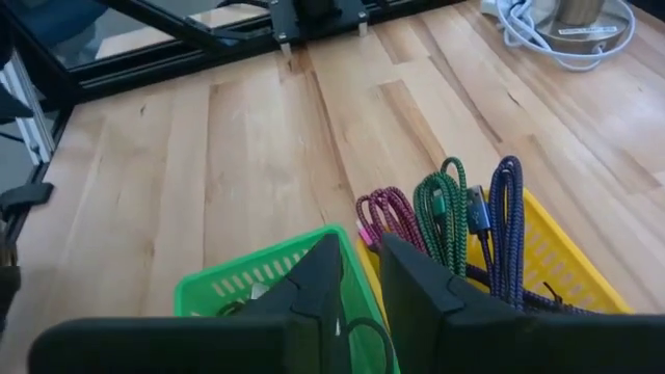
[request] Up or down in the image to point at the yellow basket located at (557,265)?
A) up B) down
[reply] B
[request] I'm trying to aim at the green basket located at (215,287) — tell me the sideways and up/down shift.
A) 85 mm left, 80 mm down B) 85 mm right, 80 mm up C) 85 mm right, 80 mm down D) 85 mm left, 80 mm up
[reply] A
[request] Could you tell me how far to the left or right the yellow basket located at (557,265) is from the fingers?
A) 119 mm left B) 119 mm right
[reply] B
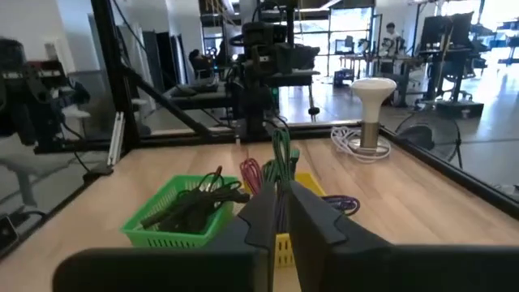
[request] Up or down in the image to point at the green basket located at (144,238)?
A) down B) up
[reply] A
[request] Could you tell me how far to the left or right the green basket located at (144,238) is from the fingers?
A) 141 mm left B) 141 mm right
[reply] A
